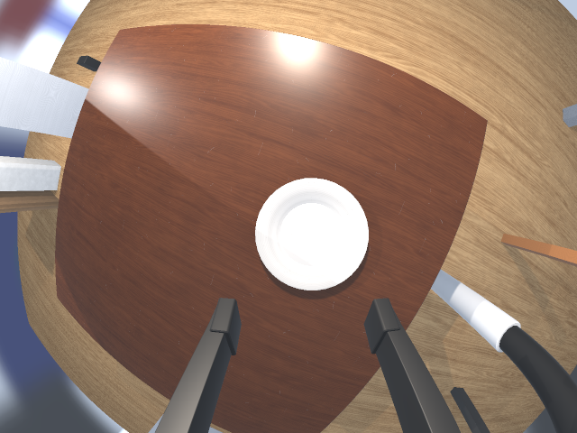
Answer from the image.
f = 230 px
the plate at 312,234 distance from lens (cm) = 40.5
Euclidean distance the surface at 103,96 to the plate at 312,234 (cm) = 70.4
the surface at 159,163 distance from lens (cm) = 44.7
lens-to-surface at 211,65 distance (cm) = 41.4
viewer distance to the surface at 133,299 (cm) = 49.0
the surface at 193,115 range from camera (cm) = 42.7
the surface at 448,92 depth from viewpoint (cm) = 111.4
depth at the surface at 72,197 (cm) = 51.2
